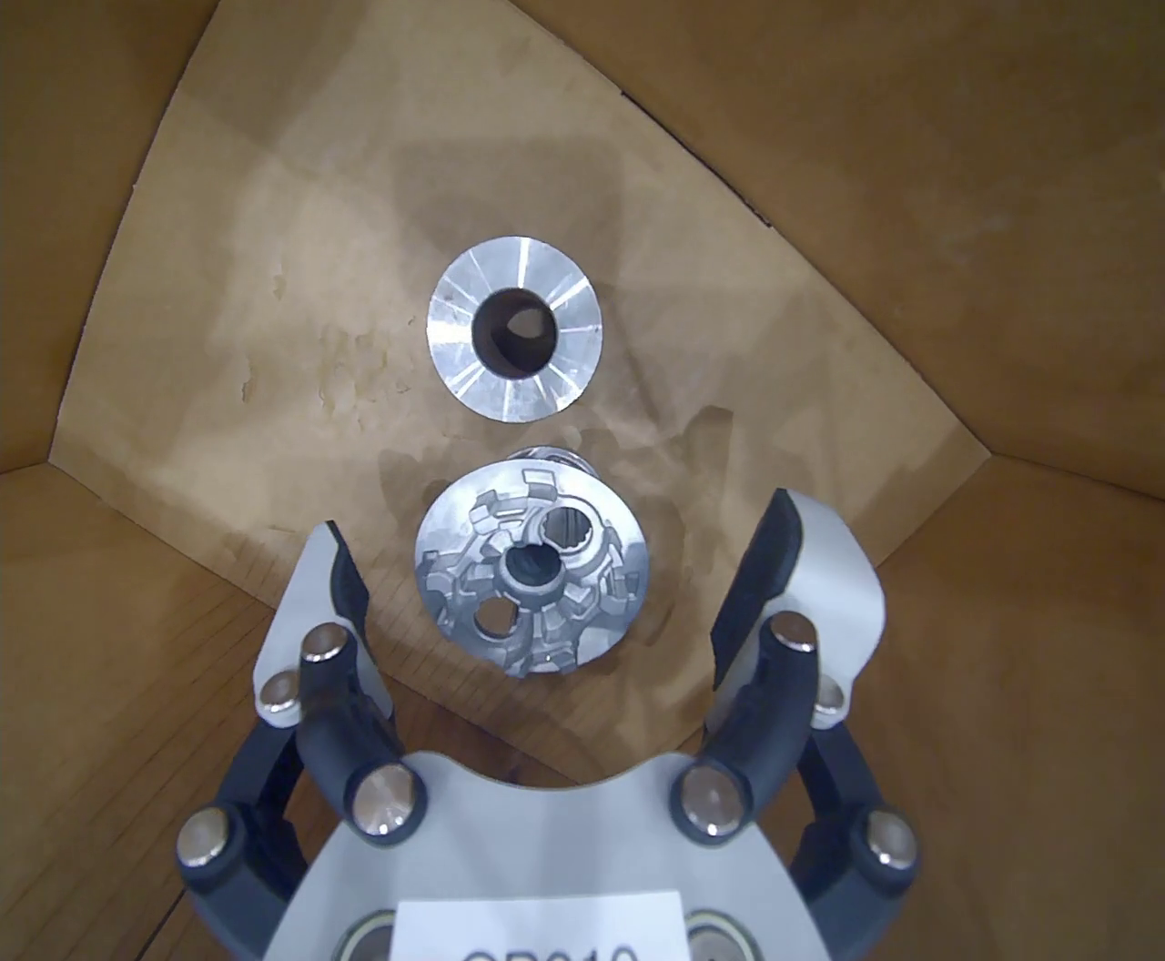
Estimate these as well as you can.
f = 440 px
How far off is the cardboard box at (911,183) from the cast metal disc at (530,584)? Roughly is fine. Don't use digits. Answer: four inches
Do you know how wide the cast metal disc is? Roughly is fine. Don't use digits. Answer: two inches
How far back from the lens is the cast metal disc? Roughly is fine. Don't use digits. Answer: four inches
depth of the cardboard box
Roughly is fine. Don't use digits. Answer: three inches
